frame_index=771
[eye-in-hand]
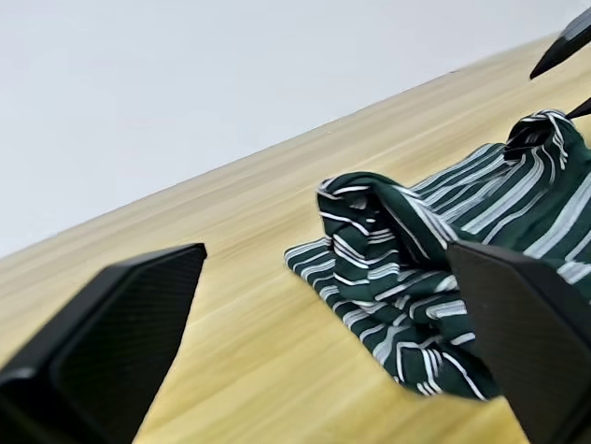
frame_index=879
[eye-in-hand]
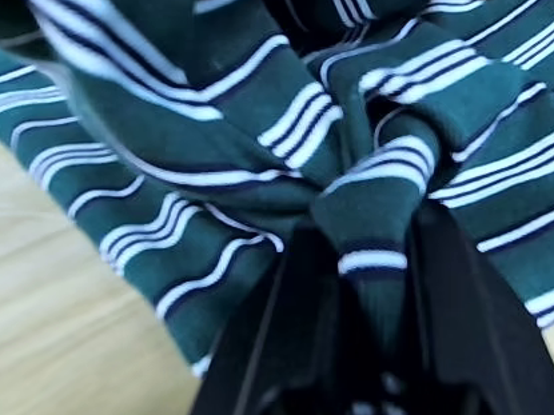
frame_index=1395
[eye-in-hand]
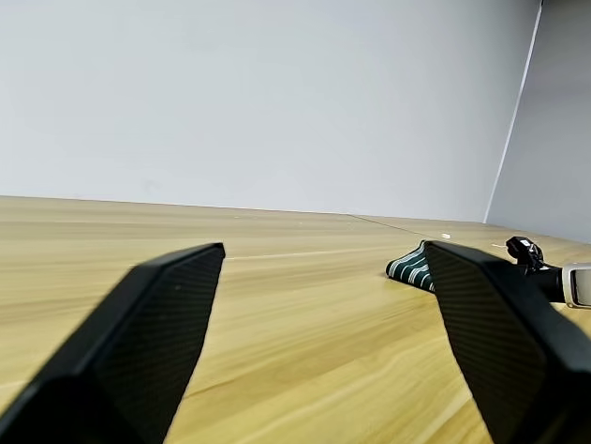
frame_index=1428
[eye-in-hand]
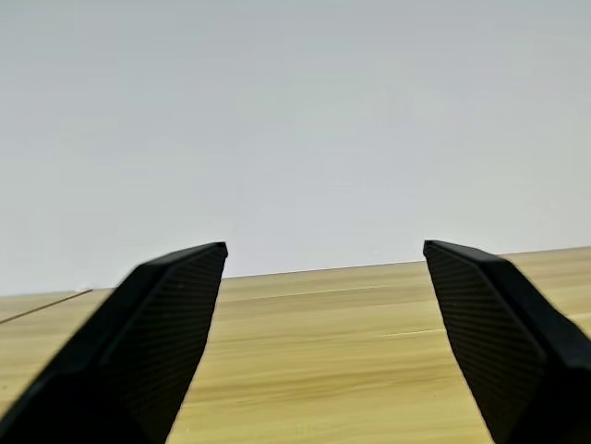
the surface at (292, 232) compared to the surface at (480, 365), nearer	The surface at (480, 365)
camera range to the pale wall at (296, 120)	57.6 centimetres
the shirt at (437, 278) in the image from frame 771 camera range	19.3 centimetres
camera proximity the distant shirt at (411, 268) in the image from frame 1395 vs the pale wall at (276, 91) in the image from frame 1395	The distant shirt
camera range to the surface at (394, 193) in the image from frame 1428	61.6 centimetres
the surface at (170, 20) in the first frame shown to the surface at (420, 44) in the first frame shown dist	57.1 centimetres
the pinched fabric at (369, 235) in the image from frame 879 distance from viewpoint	6.6 centimetres
